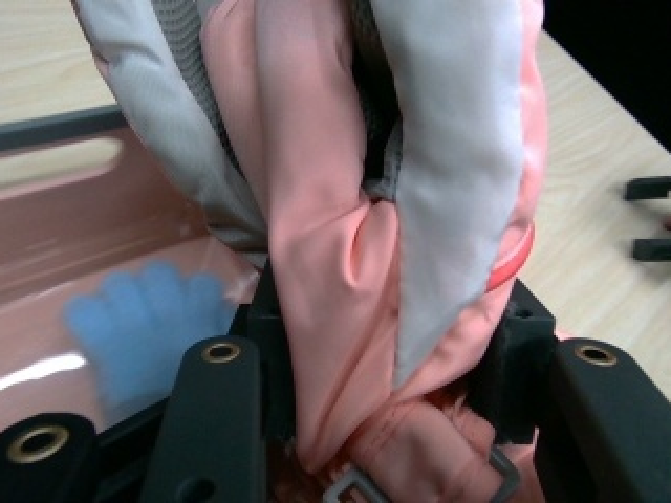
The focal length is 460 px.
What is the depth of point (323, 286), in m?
0.073
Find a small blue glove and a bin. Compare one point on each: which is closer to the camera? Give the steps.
Small blue glove: at (147, 323), depth ≈ 24.2 cm
Bin: at (9, 221), depth ≈ 20.7 cm
Depths: 20.7 < 24.2
Closer: bin
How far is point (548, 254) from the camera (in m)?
0.390
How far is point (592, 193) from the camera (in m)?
0.461
